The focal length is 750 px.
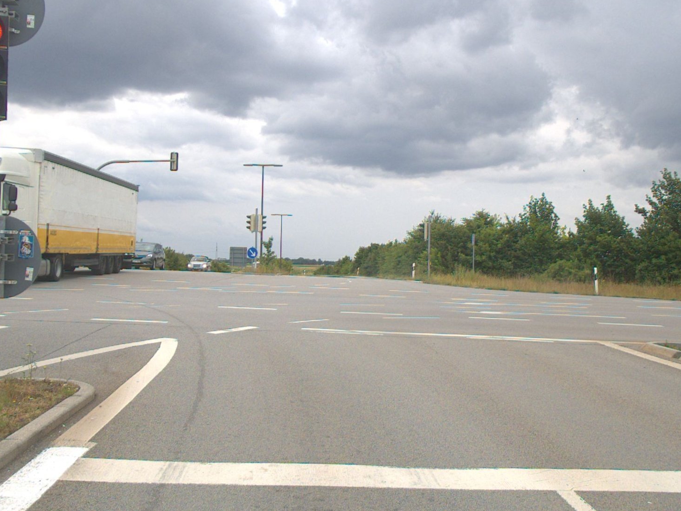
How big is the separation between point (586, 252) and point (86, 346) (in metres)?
39.5

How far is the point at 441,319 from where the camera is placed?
16752 millimetres

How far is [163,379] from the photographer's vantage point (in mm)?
8436

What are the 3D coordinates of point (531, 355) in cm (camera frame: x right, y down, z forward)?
(289, 145, 1155)

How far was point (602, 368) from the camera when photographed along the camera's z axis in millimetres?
10430

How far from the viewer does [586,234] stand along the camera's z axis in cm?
4538

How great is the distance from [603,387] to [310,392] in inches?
138

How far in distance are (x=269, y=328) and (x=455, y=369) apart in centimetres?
473

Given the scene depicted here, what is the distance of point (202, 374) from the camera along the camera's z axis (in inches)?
350

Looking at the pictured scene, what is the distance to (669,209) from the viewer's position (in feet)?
141

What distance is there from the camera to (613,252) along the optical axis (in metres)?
44.0

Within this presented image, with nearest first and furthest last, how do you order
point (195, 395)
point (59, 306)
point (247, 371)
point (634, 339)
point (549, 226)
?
point (195, 395) → point (247, 371) → point (634, 339) → point (59, 306) → point (549, 226)

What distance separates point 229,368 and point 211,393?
60.7 inches

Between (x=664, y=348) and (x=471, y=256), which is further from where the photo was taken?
(x=471, y=256)

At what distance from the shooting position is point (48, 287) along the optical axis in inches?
890

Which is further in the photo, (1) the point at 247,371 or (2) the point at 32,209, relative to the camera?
(2) the point at 32,209

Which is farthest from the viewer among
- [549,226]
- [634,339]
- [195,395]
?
[549,226]

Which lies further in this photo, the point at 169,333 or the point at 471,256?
the point at 471,256

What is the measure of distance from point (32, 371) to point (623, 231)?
137ft

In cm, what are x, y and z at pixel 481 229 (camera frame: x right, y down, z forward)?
(929, -163, 5007)

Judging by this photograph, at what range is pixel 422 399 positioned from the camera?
314 inches

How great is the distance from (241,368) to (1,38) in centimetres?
464

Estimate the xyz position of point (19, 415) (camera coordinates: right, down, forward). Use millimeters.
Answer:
(-2593, 1233, 5998)
